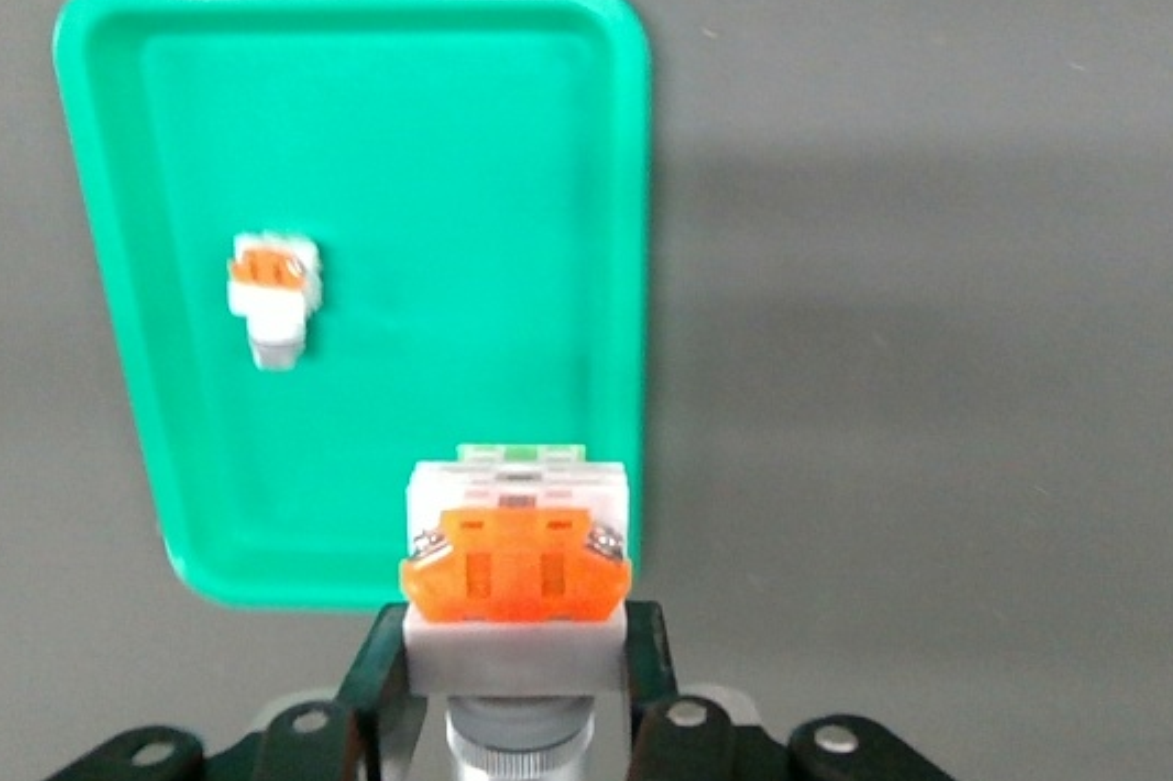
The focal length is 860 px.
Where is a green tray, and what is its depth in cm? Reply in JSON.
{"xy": [445, 126], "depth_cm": 40.6}
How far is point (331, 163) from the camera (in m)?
0.415
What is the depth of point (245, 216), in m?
0.428
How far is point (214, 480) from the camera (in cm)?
47.9
